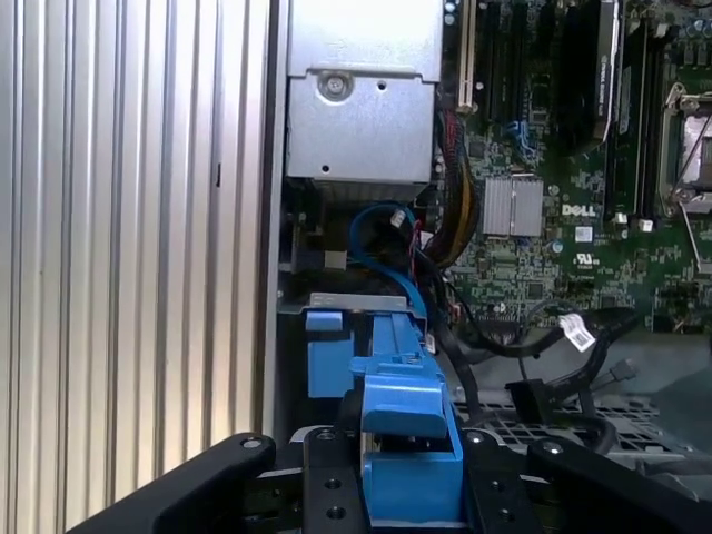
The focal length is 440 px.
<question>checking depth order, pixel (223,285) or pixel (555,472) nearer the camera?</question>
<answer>Pixel (555,472)</answer>
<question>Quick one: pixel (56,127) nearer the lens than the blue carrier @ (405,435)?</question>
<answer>No</answer>
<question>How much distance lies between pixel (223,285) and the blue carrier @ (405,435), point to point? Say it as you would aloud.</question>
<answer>Twenty-eight centimetres</answer>
